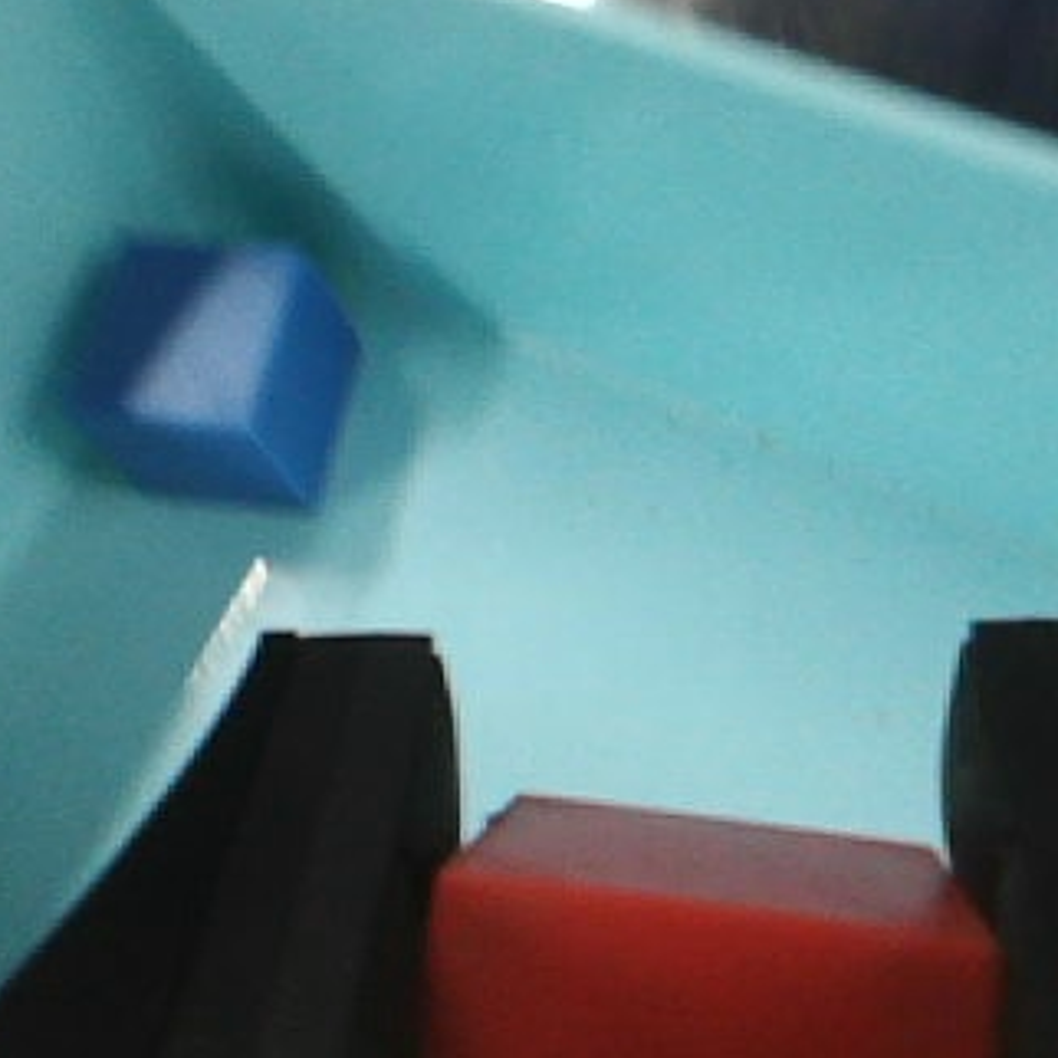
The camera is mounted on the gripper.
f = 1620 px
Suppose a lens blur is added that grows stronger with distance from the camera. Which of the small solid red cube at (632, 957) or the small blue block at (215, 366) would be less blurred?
the small solid red cube
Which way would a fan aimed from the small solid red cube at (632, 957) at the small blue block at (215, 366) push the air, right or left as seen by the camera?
left
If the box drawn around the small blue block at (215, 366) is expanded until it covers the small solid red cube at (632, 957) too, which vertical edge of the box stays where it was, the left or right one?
left
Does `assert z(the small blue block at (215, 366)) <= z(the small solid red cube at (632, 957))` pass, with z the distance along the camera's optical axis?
no
